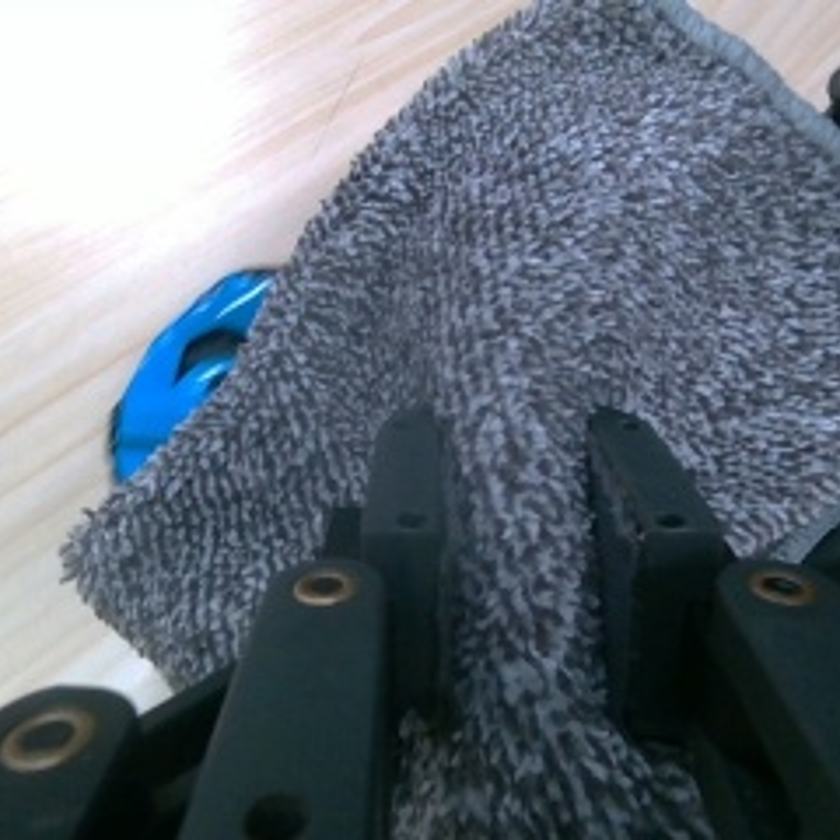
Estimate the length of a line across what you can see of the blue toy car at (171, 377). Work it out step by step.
Physical span ~ 4.8 cm
Opposite edges: (112, 443), (266, 272)
Apparent span = sqrt((266 - 112)**2 + (443 - 272)**2) = 230 px
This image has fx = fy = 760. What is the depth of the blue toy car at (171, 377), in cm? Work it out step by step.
Depth = focal length * physical span / apparent span = 760 * 4.8 / 230 = 15.9 cm
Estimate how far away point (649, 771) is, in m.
0.075
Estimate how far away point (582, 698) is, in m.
0.077
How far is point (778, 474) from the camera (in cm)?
9.8
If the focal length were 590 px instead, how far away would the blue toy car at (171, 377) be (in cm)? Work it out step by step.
Depth = focal length * physical span / apparent span = 590 * 4.8 / 230 = 12.3 cm
